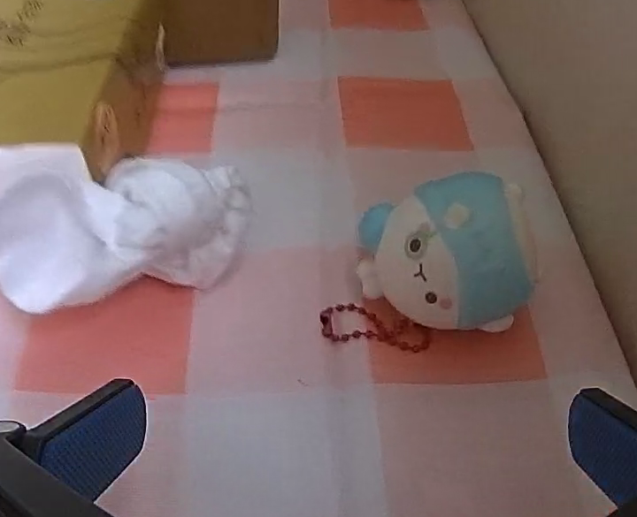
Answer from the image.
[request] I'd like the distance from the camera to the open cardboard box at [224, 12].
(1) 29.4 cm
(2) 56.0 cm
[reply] (1)
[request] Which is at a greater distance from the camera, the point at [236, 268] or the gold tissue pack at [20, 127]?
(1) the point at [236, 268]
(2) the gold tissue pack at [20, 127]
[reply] (1)
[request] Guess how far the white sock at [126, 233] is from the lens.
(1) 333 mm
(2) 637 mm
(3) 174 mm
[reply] (3)
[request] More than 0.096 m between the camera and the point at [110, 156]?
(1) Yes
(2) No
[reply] (1)
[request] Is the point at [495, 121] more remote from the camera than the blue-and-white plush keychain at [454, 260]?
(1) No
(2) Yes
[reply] (2)
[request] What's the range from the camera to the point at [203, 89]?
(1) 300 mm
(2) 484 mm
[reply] (1)
